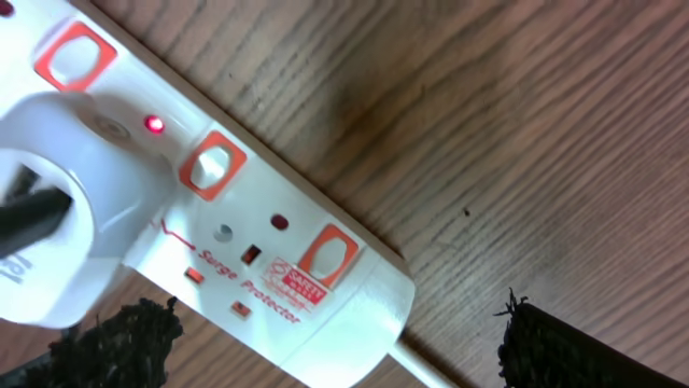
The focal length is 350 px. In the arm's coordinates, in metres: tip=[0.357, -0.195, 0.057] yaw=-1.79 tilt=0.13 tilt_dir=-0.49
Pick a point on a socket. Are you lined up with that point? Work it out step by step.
Socket: pixel (279, 259)
Where the gripper would land: (337, 249)
Gap right in the image ≈ -0.022 m
Gap up in the image ≈ -0.003 m
Image right, in the arm's axes = (cos(yaw), sin(yaw)) = (cos(-1.79), sin(-1.79)) = (-0.217, -0.976)
Image up, in the arm's axes = (-sin(yaw), cos(yaw)) = (0.976, -0.217)
Move = gap right × image right + gap up × image up = -0.022 × (-0.217, -0.976) + (-0.003) × (0.976, -0.217) = (0.002, 0.022) m
Target = tip + move = (0.357, -0.195) + (0.002, 0.022) = (0.359, -0.173) m
Distance to move = √(0.002² + 0.022²) = 0.022 m
Lined up (within 0.02 m)? 0.022 ≥ 0.02, so no
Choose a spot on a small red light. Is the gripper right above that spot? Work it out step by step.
Small red light: pixel (156, 125)
Where the gripper would land: (337, 249)
Gap right in the image ≈ -0.063 m
Gap up in the image ≈ 0.047 m
Image right, in the arm's axes = (cos(yaw), sin(yaw)) = (cos(-1.79), sin(-1.79)) = (-0.217, -0.976)
Image up, in the arm's axes = (-sin(yaw), cos(yaw)) = (0.976, -0.217)
Move = gap right × image right + gap up × image up = -0.063 × (-0.217, -0.976) + 0.047 × (0.976, -0.217) = (0.060, 0.051) m
Target = tip + move = (0.357, -0.195) + (0.060, 0.051) = (0.417, -0.144) m
Distance to move = √(0.060² + 0.051²) = 0.079 m
Lined up (within 0.02 m)? 0.079 ≥ 0.02, so no
